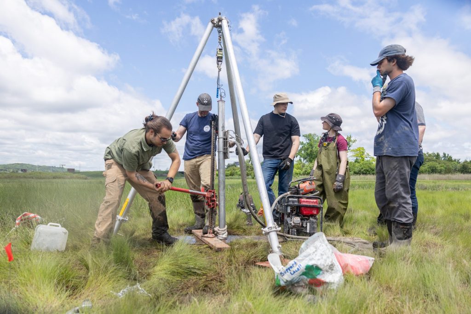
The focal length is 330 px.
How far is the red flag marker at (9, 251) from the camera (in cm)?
295.7
